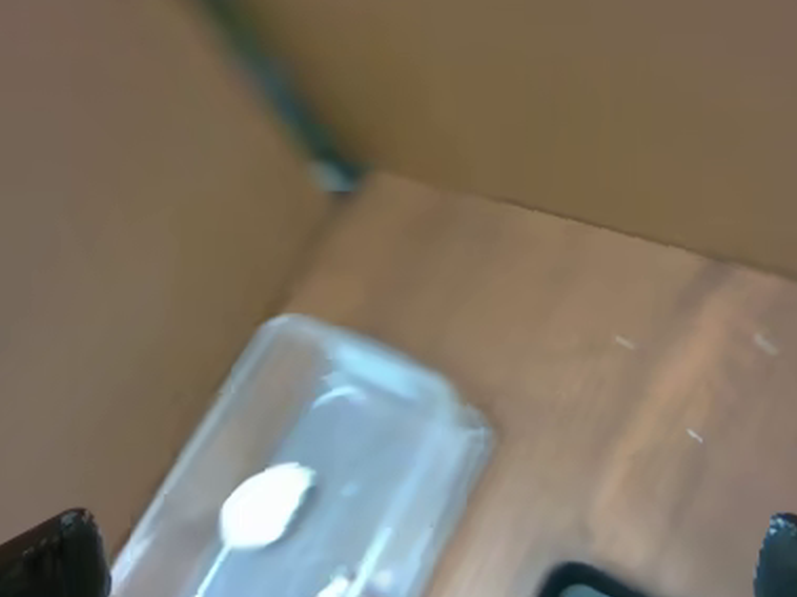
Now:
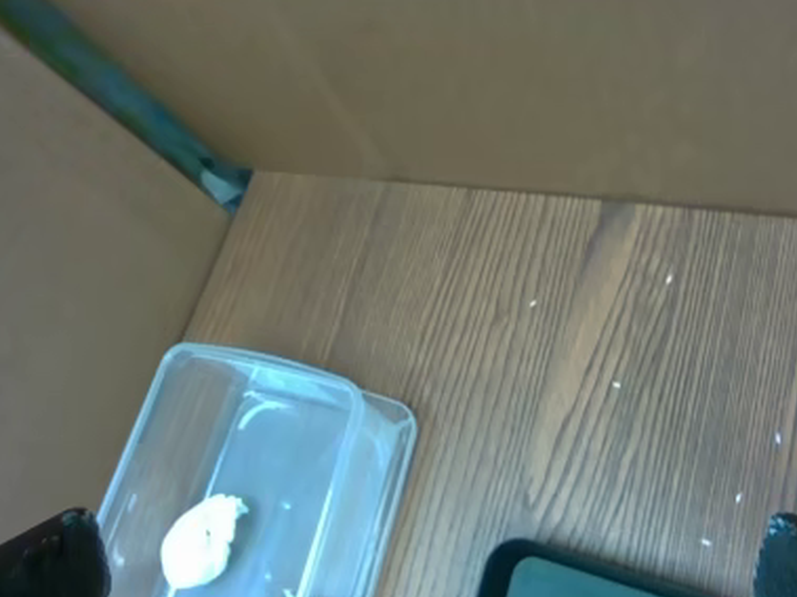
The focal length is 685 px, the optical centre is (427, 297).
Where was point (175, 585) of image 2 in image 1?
[230, 542]
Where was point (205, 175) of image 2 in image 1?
[317, 164]
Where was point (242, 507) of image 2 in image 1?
[311, 481]
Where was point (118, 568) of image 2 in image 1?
[188, 513]
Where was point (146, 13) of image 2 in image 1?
[316, 8]
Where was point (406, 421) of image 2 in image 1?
[477, 431]
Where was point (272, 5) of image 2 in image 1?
[440, 20]
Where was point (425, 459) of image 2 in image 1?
[492, 470]
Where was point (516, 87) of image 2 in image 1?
[653, 134]
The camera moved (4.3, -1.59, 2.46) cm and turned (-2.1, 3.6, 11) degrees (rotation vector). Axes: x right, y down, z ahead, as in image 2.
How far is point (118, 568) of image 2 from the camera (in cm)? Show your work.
Same point in image 1: (188, 513)
Lens distortion: small
Without the rotation = (188, 513) rotated by (2.1, -3.6, -11) degrees = (186, 536)
Disparity in x = 186 - 118 = 68 px
Pixels from centre = 186 - 427 = -241 px
Depth = (focal length * move right - pixels from centre * move ahead) / disparity = (685 * 4.3 - (-241) * 2.46) / 68 = (2945.5 - (-592.86)) / 68 = 3538.36 / 68 = 52.0 cm
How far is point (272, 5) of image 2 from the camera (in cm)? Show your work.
Same point in image 1: (440, 20)
Lens distortion: small
Without the rotation = (440, 20) rotated by (2.1, -3.6, -11) degrees = (340, -4)
Disparity in x = 340 - 272 = 68 px
Pixels from centre = 340 - 427 = -87 px
Depth = (focal length * move right - pixels from centre * move ahead) / disparity = (685 * 4.3 - (-87) * 2.46) / 68 = (2945.5 - (-214.02)) / 68 = 3159.52 / 68 = 46.5 cm
